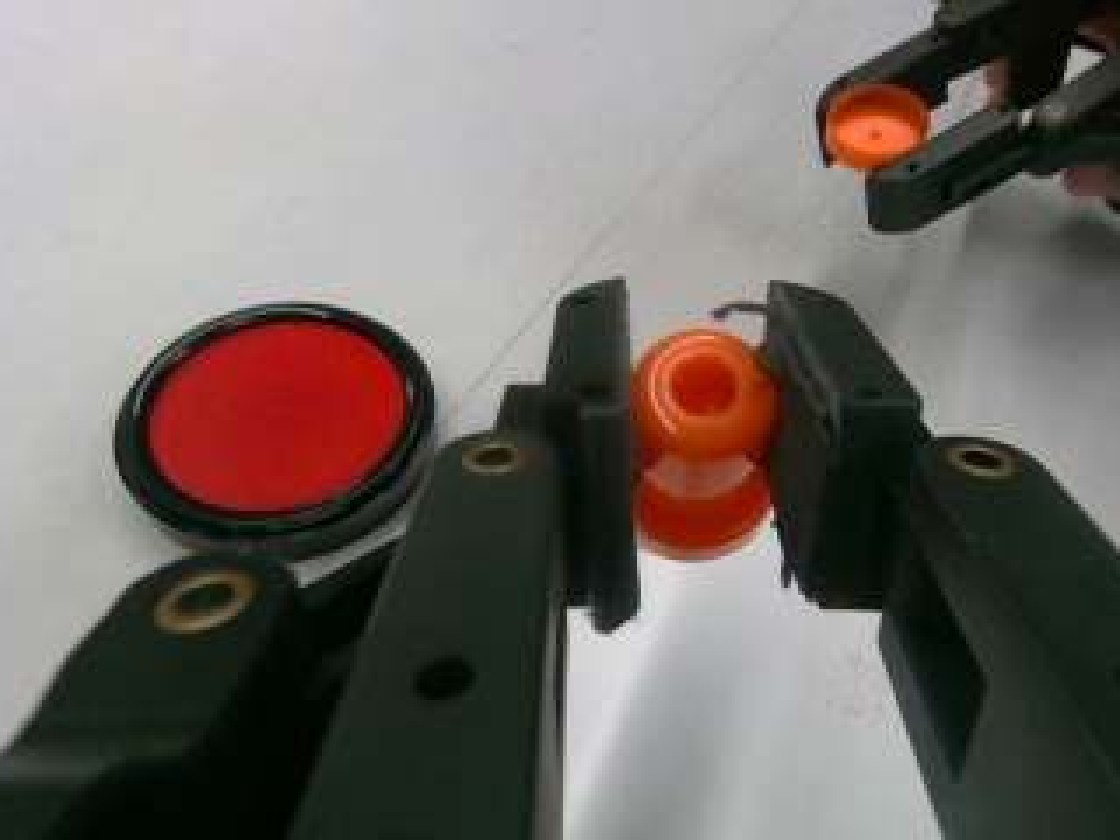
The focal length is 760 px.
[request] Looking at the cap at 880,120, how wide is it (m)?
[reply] About 0.029 m
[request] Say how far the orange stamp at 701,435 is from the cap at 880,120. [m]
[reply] About 0.149 m
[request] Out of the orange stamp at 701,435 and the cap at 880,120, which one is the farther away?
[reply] The cap
